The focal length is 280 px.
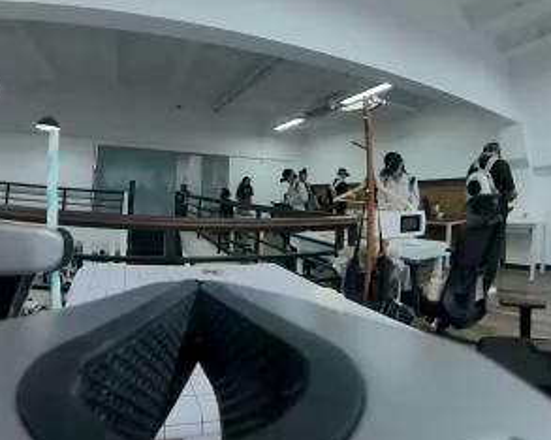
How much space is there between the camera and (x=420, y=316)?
195.9 centimetres

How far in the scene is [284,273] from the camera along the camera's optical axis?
1.480 m

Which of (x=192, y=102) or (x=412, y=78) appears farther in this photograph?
(x=192, y=102)

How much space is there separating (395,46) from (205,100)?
14.290 ft

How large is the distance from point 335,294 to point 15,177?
595.0 cm

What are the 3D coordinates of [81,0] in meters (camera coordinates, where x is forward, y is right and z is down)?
(0.981, -1.013, -1.158)

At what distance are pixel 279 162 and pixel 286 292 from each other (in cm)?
537.3

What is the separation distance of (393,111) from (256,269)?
5401 mm

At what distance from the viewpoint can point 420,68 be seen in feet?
7.684

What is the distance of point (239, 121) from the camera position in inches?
235.09

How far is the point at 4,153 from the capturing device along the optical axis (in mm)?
3815

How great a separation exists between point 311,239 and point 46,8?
2.564 m

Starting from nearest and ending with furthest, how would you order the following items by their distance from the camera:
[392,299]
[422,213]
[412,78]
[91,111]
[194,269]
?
1. [194,269]
2. [392,299]
3. [412,78]
4. [422,213]
5. [91,111]

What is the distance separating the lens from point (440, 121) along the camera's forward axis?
479.7cm

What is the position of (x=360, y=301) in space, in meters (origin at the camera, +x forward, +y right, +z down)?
(1.617, 0.463, 0.450)

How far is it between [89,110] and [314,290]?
17.634ft

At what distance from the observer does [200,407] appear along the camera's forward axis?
1.806ft

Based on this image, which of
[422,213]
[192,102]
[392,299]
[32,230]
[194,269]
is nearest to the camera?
[32,230]

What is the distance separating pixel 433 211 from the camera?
16.408 ft

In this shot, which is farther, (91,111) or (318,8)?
(91,111)

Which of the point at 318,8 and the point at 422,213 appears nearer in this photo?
the point at 318,8

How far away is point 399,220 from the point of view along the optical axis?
2.737 m

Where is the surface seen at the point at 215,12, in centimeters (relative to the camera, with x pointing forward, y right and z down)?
(137.3, -31.1, -123.5)
